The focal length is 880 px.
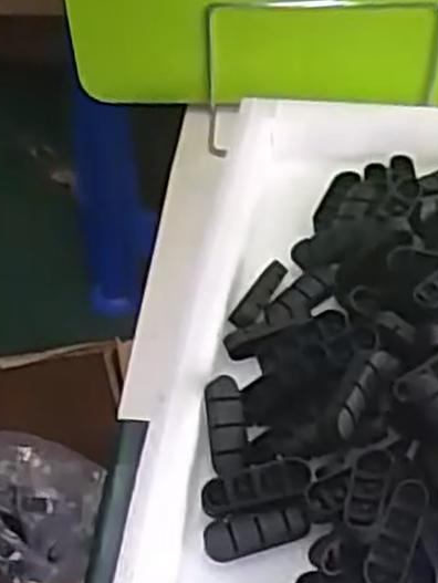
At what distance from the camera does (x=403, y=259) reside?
46.1cm

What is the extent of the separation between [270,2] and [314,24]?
3.5 centimetres

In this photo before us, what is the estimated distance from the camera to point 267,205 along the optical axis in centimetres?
53.0

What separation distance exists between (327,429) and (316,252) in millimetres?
129

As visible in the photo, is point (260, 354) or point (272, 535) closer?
point (272, 535)

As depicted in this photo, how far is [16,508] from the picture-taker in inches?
44.68

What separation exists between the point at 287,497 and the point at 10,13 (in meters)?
1.983

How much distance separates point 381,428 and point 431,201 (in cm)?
15.4

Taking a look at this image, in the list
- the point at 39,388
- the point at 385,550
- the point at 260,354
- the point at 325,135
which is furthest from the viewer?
the point at 39,388

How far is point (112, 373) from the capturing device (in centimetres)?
111.3

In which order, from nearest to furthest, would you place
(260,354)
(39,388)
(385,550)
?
1. (385,550)
2. (260,354)
3. (39,388)

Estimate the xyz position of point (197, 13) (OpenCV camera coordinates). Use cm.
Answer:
(-1.4, -17.8, 61.3)

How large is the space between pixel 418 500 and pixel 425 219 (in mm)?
187

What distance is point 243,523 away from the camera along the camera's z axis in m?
0.381

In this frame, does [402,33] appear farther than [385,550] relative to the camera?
Yes

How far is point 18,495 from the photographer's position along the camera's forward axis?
3.725 ft

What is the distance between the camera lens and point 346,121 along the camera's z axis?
0.555 metres

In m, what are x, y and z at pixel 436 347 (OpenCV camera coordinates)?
(0.101, 0.027, 0.412)

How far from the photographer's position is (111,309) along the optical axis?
1.592 metres

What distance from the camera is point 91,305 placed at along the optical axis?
1.613m

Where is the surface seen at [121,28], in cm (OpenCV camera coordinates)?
(-7.1, -18.8, 67.9)

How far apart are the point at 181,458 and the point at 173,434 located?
0.55 inches

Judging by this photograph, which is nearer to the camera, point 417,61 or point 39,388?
point 417,61
